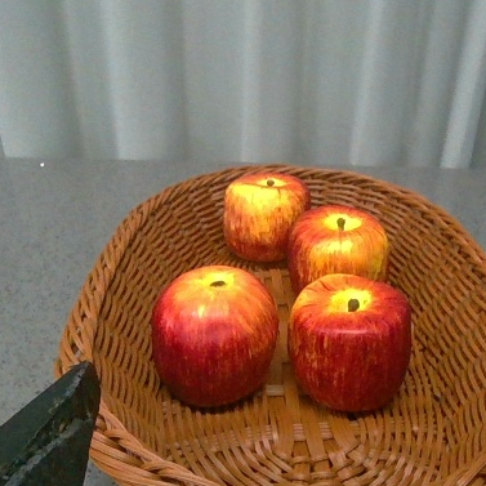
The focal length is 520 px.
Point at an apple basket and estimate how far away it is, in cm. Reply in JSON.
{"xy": [284, 478], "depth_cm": 23.8}
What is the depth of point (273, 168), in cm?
45.2
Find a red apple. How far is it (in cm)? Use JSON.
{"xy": [262, 203], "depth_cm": 37.8}
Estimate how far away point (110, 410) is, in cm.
21.6
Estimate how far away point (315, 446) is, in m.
0.25
